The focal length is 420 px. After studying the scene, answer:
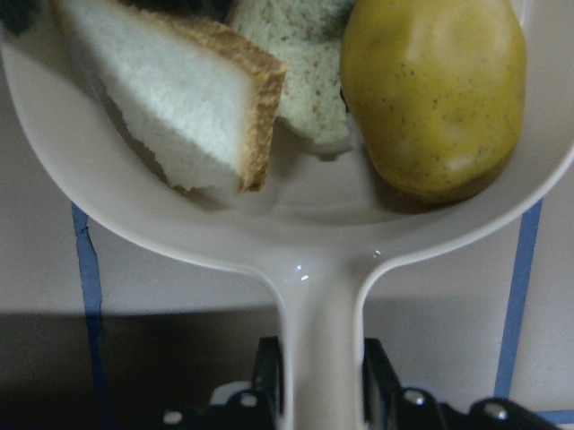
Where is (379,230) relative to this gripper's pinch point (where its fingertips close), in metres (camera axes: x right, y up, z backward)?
(0.030, 0.051, -0.031)

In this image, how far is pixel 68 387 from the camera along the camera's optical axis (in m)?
0.24

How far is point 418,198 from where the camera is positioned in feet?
0.64

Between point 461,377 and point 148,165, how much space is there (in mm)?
215

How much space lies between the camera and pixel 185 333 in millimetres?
235

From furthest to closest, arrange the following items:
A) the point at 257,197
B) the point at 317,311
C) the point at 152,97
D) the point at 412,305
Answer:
the point at 412,305
the point at 257,197
the point at 152,97
the point at 317,311

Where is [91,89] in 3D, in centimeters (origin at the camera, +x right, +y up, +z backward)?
(-9.3, 6.0, -19.7)

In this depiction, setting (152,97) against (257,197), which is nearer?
(152,97)

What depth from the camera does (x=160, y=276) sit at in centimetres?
22.6

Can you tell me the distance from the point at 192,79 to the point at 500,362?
0.756ft

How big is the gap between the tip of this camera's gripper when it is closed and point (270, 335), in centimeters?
8.0

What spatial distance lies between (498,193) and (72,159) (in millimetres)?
177

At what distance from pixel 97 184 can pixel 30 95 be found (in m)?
0.04

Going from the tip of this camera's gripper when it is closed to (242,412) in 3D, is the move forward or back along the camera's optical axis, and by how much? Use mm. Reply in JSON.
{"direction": "back", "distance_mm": 52}

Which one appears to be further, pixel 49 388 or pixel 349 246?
pixel 49 388

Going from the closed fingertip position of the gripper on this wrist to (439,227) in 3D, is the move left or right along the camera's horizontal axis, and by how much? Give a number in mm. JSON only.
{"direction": "right", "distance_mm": 50}

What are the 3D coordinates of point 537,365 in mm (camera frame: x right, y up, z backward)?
(148, -88, -246)

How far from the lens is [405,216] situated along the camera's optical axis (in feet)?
0.65

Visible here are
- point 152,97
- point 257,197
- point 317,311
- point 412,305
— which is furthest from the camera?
point 412,305

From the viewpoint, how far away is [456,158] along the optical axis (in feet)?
0.55

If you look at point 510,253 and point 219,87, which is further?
point 510,253

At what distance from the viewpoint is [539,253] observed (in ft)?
0.75

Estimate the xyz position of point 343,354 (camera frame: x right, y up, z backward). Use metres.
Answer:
(0.020, -0.049, -0.149)

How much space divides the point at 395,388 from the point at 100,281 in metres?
0.17

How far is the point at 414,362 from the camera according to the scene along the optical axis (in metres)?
0.24

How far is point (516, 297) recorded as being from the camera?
9.26 inches

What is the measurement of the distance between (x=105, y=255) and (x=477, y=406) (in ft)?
0.62
